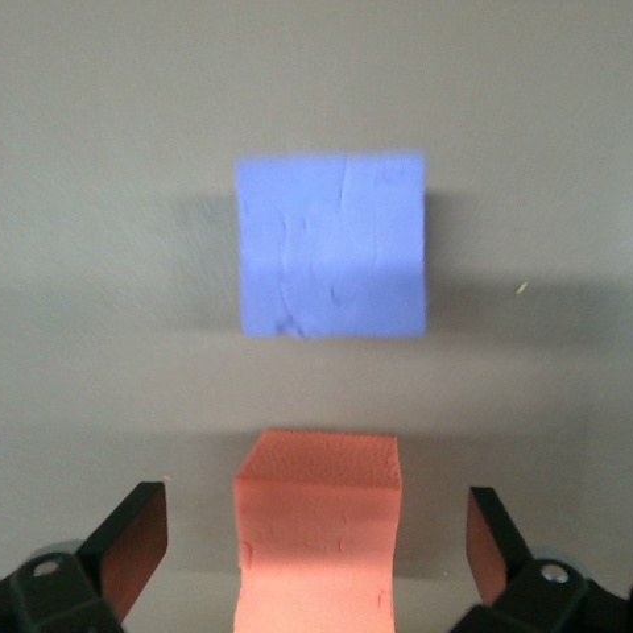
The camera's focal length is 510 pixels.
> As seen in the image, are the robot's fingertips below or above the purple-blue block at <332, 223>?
below
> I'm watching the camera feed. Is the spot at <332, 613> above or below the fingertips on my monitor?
below
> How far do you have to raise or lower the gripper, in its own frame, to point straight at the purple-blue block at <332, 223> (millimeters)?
94 mm up
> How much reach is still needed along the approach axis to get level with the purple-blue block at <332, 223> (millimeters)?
10 mm
